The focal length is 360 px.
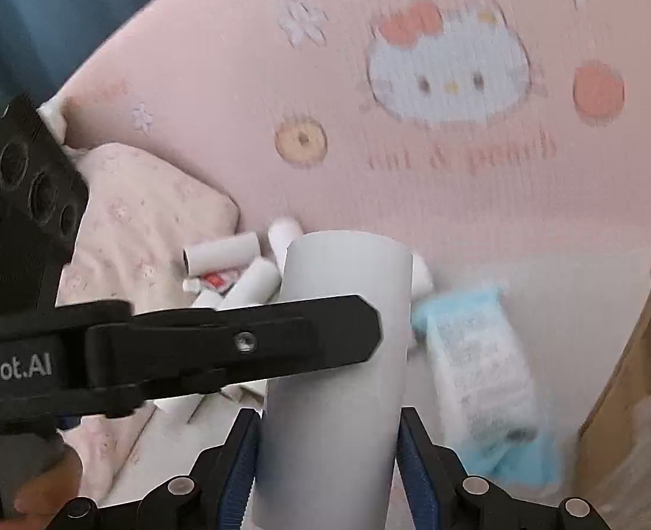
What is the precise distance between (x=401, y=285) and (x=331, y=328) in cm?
3.5

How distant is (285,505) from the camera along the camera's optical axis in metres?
0.086

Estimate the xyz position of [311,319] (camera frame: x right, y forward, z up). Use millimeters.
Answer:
(-3, 88, -13)

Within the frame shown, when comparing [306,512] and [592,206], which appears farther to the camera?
[592,206]

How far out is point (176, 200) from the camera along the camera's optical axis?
458mm

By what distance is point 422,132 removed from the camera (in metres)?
0.358

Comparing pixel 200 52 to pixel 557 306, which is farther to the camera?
pixel 200 52

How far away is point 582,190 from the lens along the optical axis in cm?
32.5

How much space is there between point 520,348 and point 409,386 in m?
0.099

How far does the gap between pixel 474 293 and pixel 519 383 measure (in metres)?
0.100

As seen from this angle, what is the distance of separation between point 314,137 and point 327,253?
31.9cm

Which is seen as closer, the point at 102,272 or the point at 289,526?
the point at 289,526

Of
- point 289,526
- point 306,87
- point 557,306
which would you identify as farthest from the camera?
point 306,87

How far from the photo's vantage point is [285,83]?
0.370 metres

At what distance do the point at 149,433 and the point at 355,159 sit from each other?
0.391 metres

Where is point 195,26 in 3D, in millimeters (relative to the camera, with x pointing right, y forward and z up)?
(-155, 350, 300)

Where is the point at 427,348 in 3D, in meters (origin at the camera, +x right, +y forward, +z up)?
(0.079, 0.264, -0.063)

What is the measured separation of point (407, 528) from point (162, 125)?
1.767 ft

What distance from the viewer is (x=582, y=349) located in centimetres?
22.8

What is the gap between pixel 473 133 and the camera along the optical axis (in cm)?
35.0

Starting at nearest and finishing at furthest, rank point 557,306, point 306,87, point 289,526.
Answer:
point 289,526
point 557,306
point 306,87

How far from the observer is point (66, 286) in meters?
0.377

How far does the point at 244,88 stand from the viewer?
1.264 feet
